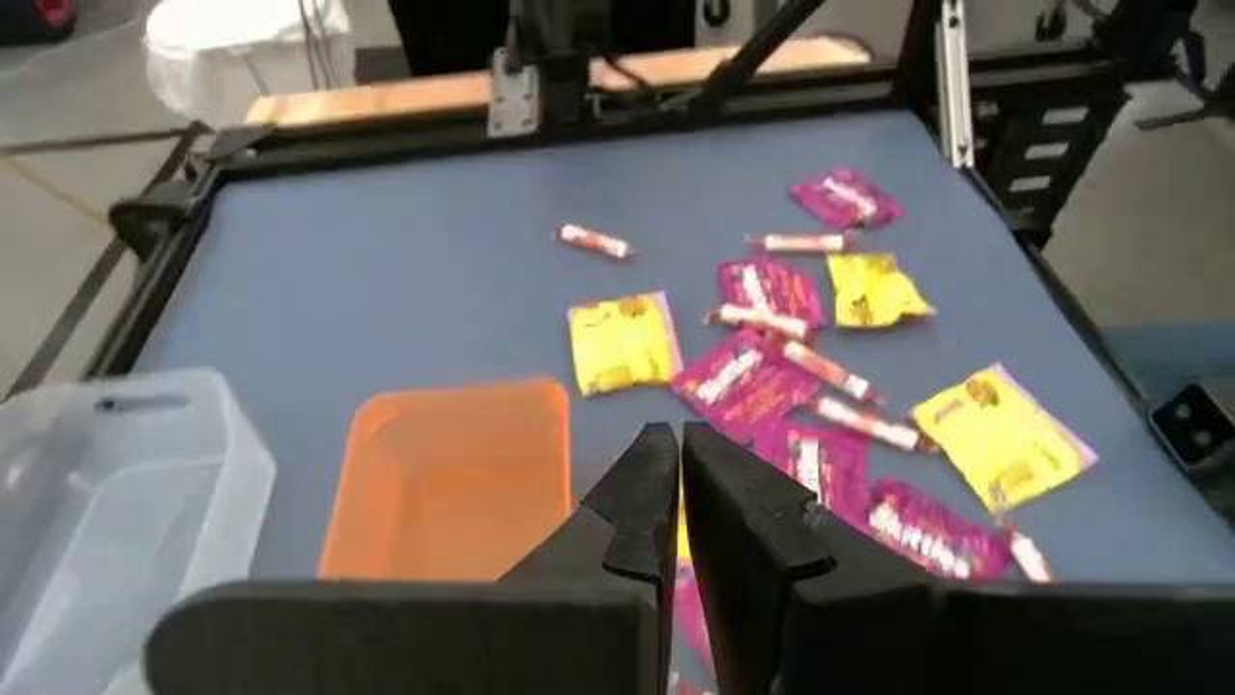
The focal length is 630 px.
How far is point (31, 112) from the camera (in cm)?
270.1
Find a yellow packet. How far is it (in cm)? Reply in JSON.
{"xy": [877, 292], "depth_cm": 46.7}
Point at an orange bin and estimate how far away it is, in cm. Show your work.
Position in the image: (452, 500)
Edge pixels: (340, 479), (568, 479)
Apparent size = 568 - 340 = 228 px
Real size ~ 13.4 cm
Distance = focal length * real size / apparent size = 630 * 13.4 / 228 = 37.0 cm
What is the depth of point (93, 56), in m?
3.031
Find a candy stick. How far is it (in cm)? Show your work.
Position in the image: (834, 375)
Edge pixels: (783, 345), (882, 402)
Apparent size = sqrt((882 - 783)**2 + (402 - 345)**2) = 114 px
Real size ~ 7.6 cm
Distance = focal length * real size / apparent size = 630 * 7.6 / 114 = 42.0 cm
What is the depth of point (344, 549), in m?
0.325
